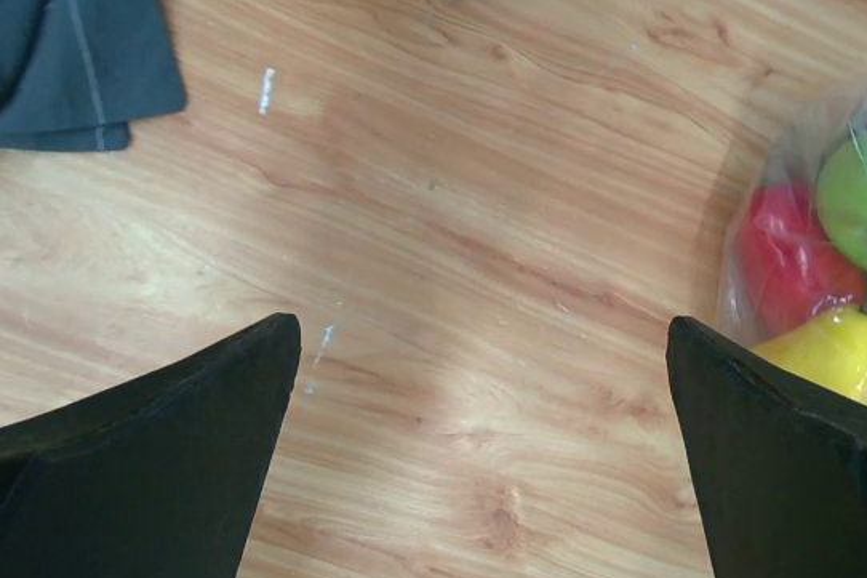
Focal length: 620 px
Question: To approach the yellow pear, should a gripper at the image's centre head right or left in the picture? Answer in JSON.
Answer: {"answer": "right"}

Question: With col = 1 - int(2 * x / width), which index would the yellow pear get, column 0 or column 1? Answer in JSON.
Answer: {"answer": "column 0"}

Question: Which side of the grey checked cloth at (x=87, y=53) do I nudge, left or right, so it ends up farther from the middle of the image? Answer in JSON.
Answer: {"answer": "right"}

